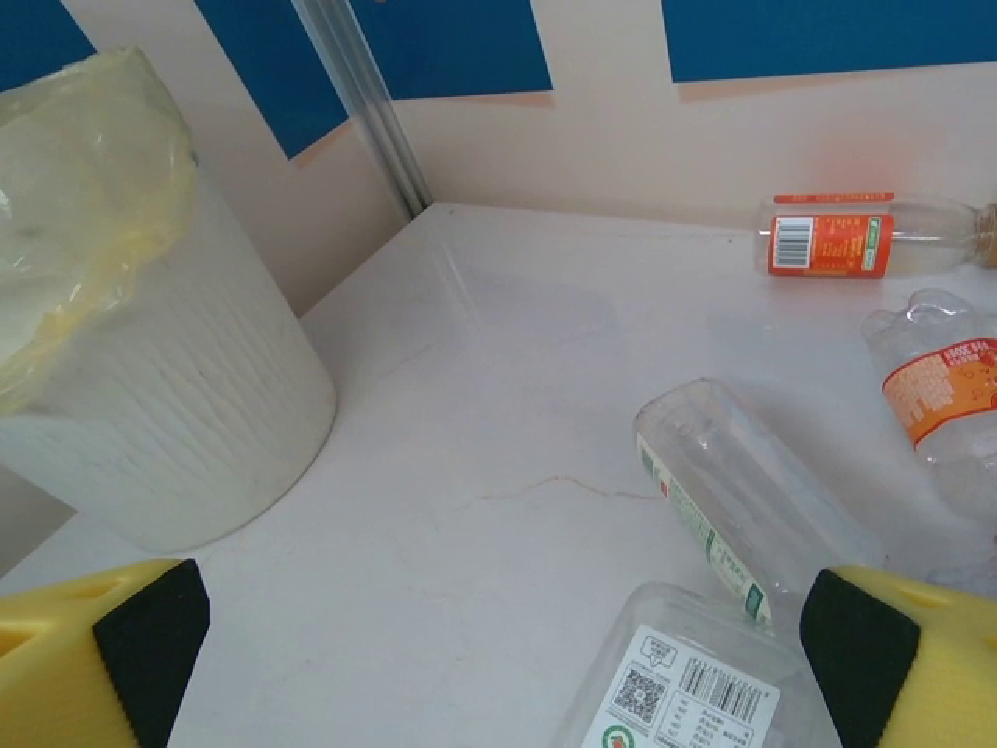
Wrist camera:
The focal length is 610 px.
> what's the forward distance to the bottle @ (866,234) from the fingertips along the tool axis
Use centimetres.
34 centimetres more.
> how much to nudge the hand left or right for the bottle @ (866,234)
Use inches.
Just about 10 inches to the right.
